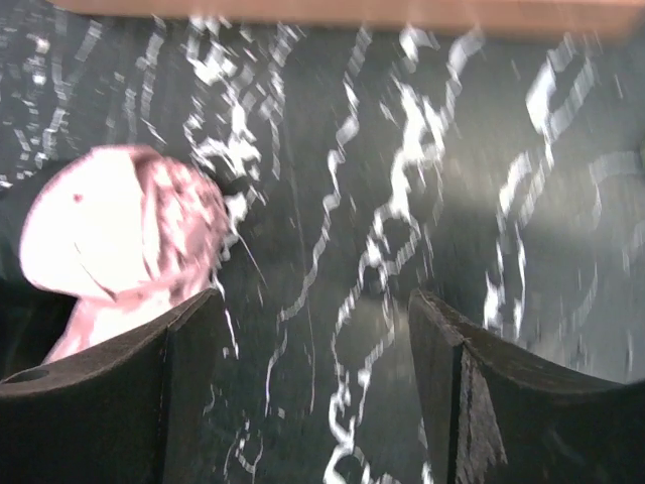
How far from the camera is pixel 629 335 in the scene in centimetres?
19.4

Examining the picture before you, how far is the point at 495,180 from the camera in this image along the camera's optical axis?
20.9 centimetres

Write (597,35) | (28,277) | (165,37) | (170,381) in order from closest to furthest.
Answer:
(170,381) < (597,35) < (28,277) < (165,37)

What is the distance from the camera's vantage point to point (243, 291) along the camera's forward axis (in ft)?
0.858

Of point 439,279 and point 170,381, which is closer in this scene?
point 170,381

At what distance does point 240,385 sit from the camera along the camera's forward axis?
26.7 centimetres

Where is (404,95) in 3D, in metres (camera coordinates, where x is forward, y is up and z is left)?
(0.221, 0.074, -0.042)

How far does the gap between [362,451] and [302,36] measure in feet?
0.758

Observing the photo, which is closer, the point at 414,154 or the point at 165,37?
the point at 414,154

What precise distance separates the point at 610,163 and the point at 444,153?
0.241 ft

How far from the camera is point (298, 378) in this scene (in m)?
0.253

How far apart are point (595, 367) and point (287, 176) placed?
182 mm

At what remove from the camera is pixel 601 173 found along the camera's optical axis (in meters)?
0.193

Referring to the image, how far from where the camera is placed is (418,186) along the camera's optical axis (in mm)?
222

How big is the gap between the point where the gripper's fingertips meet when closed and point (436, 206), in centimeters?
10.0

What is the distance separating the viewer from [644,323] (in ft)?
0.628

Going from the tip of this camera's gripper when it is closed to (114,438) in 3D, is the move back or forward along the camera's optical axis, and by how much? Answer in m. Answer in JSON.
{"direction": "back", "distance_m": 0.075}

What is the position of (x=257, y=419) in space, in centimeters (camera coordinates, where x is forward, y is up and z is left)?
(26.5, -10.8, 3.9)

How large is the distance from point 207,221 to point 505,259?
0.492 feet

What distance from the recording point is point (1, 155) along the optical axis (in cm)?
32.3

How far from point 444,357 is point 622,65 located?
6.81 inches

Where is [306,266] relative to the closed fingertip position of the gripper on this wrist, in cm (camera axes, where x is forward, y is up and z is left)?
(9.7, 0.5, 0.6)

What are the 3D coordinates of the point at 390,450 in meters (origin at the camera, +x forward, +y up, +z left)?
(0.237, -0.114, -0.038)

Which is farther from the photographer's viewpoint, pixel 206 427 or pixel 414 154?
pixel 206 427

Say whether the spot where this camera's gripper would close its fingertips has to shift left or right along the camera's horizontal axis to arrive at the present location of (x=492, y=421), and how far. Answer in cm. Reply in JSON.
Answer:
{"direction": "right", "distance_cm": 3.1}

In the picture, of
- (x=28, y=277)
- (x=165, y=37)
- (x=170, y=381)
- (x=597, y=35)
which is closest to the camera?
(x=170, y=381)

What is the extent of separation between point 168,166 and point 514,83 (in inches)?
6.73
